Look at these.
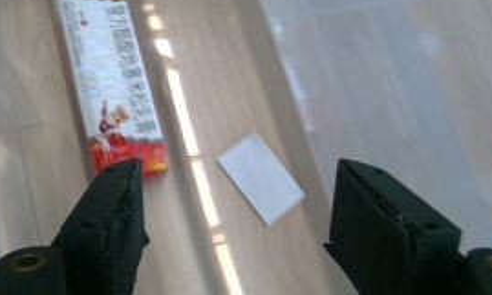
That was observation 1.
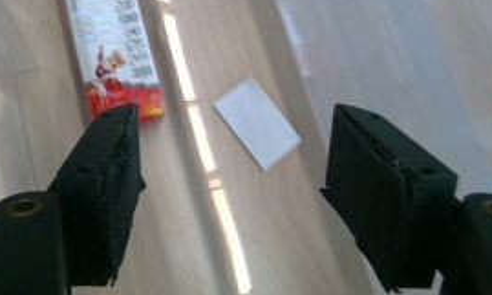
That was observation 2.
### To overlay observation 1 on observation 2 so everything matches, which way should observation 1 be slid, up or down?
up

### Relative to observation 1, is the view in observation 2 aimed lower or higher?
lower

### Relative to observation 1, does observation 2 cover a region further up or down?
down

